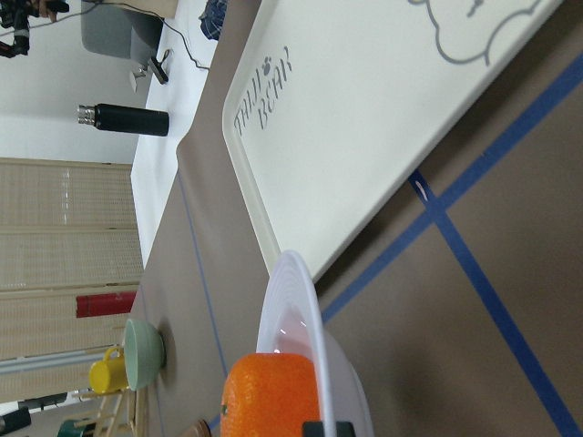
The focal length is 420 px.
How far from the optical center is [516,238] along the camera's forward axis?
8.42 inches

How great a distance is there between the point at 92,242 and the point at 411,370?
2.104 metres

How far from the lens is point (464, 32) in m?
0.237

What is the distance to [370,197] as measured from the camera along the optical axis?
1.000 feet

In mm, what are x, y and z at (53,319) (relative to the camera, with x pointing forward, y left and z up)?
(1785, 1016, -433)

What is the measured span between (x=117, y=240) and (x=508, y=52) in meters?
2.192

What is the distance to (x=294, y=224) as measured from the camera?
39.7cm

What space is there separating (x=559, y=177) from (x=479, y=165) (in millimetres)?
43

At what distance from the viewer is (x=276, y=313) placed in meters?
0.295

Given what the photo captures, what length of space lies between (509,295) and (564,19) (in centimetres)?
13.5

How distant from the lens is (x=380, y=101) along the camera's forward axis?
29.6 cm

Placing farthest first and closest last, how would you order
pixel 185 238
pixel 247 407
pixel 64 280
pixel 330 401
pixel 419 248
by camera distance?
pixel 64 280, pixel 185 238, pixel 419 248, pixel 247 407, pixel 330 401

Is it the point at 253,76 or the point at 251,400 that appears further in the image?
the point at 253,76

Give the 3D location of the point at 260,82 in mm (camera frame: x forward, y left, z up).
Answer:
(455, 34, 146)

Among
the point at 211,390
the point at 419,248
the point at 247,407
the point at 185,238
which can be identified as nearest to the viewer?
the point at 247,407

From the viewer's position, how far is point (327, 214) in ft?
1.150

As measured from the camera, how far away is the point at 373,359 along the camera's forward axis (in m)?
0.307

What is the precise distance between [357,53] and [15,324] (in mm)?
1908

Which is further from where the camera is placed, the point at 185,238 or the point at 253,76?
the point at 185,238

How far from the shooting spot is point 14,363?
1.106 meters

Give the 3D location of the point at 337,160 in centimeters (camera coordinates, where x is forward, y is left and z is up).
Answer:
(33.9, -3.6, 4.6)

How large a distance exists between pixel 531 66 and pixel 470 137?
0.150ft

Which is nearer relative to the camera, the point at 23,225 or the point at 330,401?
the point at 330,401
